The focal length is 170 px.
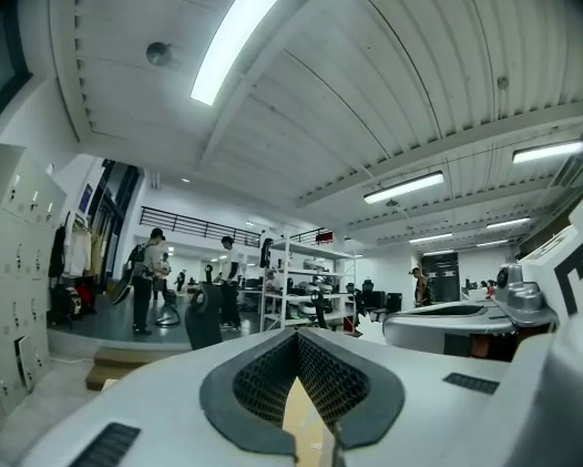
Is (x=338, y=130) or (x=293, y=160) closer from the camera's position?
(x=338, y=130)

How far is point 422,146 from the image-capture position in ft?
5.370

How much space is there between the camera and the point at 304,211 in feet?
11.663

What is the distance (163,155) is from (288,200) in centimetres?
220.5

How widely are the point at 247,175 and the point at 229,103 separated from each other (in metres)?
1.388

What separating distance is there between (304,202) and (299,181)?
21.36 inches

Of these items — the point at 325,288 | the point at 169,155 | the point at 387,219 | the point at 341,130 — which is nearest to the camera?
the point at 341,130

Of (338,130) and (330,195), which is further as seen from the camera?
(330,195)

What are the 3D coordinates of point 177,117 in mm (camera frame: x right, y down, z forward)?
(-1248, -1310, 1471)

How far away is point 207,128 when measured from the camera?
167.7cm

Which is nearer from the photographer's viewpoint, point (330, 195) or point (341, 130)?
point (341, 130)

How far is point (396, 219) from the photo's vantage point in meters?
3.494

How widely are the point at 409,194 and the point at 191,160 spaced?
3.681 meters

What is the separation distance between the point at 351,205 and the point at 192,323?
3390 millimetres

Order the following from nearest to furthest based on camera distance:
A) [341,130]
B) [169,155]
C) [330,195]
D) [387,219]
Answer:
[341,130]
[169,155]
[330,195]
[387,219]

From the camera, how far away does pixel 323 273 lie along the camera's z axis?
273.6 centimetres

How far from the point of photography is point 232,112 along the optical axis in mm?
1339

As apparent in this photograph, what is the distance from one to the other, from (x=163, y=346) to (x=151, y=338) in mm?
292

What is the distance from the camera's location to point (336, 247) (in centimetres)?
411.2

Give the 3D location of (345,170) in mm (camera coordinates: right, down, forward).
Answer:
(786, -941, 2356)

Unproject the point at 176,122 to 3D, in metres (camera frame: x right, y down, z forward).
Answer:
(-1.303, -1.291, 1.538)

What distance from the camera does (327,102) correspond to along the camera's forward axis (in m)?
1.390

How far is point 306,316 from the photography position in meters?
2.443
